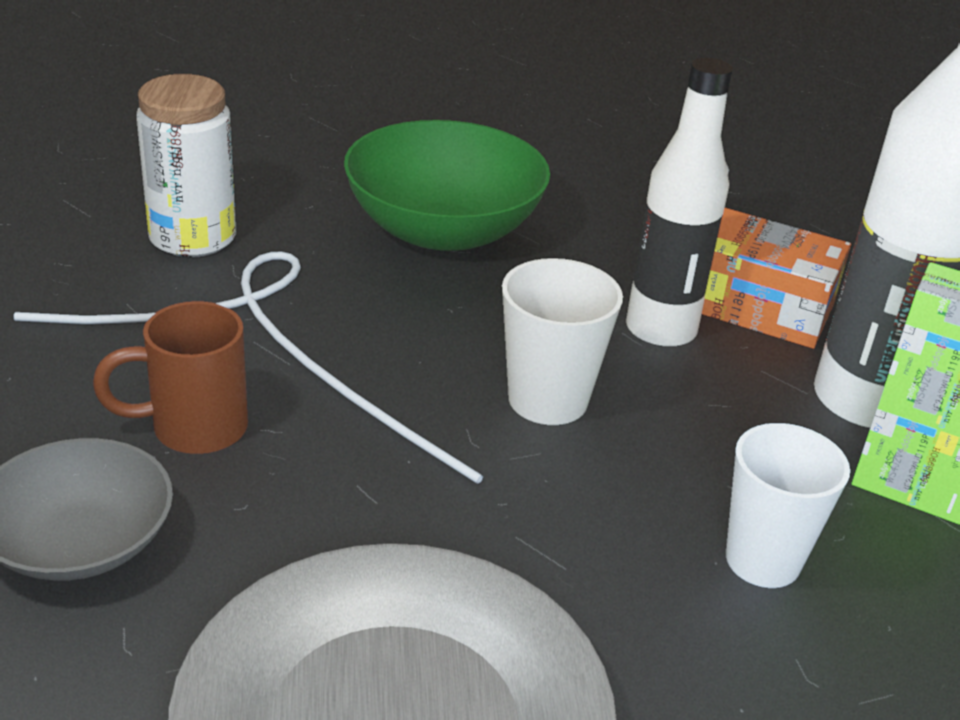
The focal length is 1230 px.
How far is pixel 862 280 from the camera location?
89.8cm

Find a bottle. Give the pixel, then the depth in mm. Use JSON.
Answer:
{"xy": [683, 215], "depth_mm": 944}

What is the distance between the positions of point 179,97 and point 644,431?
46.1 cm

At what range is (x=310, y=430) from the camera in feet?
2.94

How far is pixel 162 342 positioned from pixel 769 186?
0.67 metres

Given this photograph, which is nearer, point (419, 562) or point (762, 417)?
point (419, 562)

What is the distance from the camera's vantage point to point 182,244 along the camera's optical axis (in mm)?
1057

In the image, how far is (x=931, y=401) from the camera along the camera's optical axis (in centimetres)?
82.7

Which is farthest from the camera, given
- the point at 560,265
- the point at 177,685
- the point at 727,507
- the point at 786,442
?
the point at 560,265

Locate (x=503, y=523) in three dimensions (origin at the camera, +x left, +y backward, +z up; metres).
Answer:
(-0.016, -0.833, -0.110)

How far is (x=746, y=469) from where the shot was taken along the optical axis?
75.9 cm

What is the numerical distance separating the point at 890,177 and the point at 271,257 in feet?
1.69

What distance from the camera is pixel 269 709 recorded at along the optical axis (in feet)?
2.27

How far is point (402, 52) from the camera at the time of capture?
4.803ft

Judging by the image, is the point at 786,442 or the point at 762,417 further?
the point at 762,417

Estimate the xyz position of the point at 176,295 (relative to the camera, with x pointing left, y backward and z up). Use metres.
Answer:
(0.252, -1.023, 0.053)

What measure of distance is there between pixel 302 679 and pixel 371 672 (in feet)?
0.13

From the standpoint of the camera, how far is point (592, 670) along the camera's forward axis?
0.71m

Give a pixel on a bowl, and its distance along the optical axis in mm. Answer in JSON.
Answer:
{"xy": [79, 507], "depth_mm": 811}
